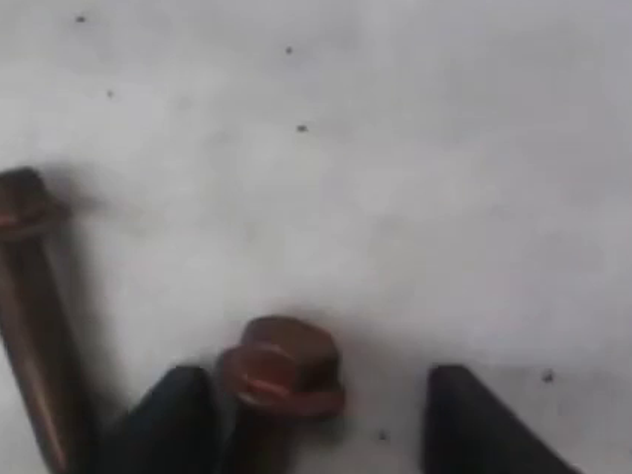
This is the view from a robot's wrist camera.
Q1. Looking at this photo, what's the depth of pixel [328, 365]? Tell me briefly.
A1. Approximately 114 millimeters.

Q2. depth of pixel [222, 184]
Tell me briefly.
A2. Roughly 119 millimeters.

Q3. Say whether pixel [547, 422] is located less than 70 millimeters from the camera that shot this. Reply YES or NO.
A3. NO

